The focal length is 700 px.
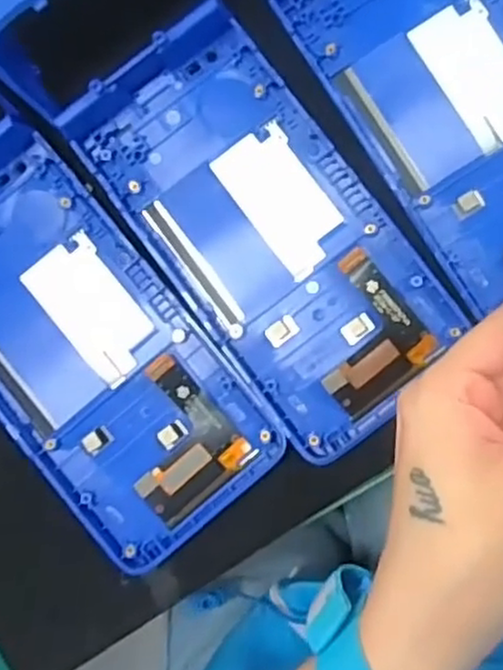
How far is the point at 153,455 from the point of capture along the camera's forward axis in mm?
281

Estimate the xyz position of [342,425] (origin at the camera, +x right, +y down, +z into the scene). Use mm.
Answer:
(35, 34, 268)

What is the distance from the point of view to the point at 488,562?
0.667 feet

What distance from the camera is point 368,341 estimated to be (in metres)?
0.262

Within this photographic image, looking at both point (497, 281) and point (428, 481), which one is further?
point (497, 281)

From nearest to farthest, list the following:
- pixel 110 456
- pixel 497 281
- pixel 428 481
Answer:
pixel 428 481
pixel 497 281
pixel 110 456

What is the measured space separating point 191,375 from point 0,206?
104 millimetres

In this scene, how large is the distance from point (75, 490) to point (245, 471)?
0.066 metres

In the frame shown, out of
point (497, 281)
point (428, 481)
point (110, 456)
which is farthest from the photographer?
point (110, 456)

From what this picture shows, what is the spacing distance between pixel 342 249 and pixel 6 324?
0.449 ft

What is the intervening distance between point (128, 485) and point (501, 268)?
165 mm

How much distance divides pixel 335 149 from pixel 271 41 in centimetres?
4.9

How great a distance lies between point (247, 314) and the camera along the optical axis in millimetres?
274

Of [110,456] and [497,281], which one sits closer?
[497,281]

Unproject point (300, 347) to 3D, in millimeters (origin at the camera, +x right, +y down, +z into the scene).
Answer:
(19, 4, 272)

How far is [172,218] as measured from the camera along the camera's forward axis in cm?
28.2

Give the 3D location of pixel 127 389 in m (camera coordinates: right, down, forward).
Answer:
(-0.046, 0.020, 0.283)

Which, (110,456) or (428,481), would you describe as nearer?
(428,481)

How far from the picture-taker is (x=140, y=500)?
0.933 ft

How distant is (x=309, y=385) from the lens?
270 mm

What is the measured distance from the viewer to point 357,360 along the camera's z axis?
263 mm

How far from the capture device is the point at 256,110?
0.890 ft

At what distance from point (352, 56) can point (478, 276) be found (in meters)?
0.099
